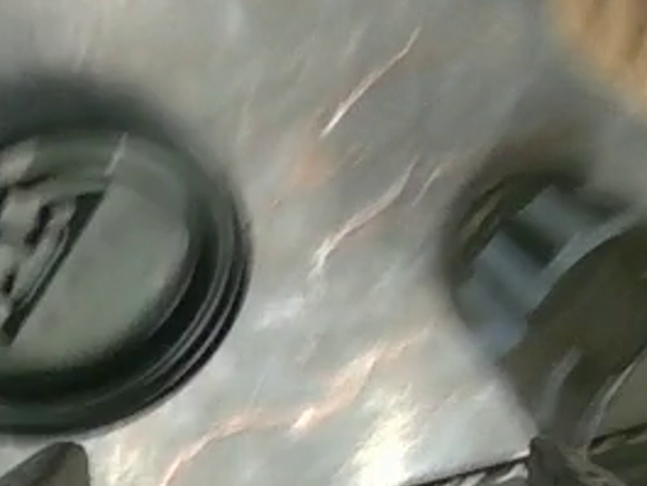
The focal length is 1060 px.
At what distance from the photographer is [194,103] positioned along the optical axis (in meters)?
0.270

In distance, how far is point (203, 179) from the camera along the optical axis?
282 mm

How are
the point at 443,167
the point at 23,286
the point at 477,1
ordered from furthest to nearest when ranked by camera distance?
the point at 443,167, the point at 477,1, the point at 23,286

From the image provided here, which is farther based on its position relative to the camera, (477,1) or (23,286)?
(477,1)

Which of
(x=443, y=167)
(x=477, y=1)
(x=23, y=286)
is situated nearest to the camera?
(x=23, y=286)

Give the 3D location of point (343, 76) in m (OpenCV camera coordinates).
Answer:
(0.005, -0.044, 0.286)

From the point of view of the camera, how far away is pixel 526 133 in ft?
1.063

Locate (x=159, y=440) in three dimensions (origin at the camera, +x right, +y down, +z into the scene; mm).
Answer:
(-50, 61, 322)

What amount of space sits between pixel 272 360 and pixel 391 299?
0.140ft

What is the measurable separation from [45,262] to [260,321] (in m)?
0.073

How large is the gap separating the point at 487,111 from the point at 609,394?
0.100 metres

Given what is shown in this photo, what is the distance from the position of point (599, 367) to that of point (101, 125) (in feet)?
0.441

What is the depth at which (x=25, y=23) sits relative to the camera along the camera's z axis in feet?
0.791

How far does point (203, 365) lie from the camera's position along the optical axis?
0.315 metres

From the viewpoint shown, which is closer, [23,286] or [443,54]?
[23,286]

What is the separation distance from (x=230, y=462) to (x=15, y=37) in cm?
15.8

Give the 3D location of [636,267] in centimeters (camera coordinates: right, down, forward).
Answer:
(7.8, 0.6, 26.5)

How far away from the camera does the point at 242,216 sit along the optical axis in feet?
0.959

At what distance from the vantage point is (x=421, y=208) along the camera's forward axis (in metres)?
0.321

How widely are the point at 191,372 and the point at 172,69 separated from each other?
3.31 inches

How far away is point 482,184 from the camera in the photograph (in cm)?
32.7

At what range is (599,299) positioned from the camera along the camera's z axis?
264 millimetres
